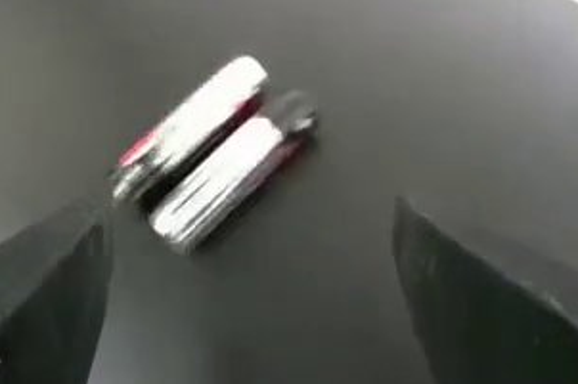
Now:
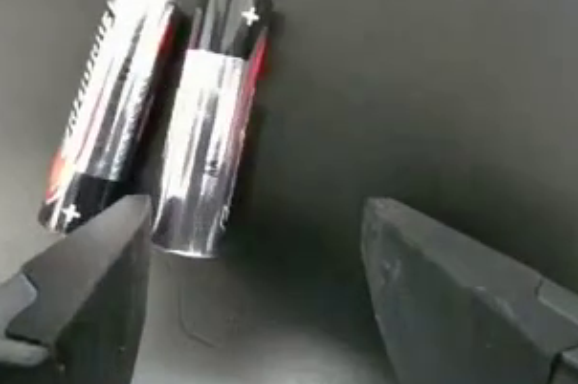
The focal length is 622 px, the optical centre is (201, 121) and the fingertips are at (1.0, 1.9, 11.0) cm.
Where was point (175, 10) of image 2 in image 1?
[261, 91]
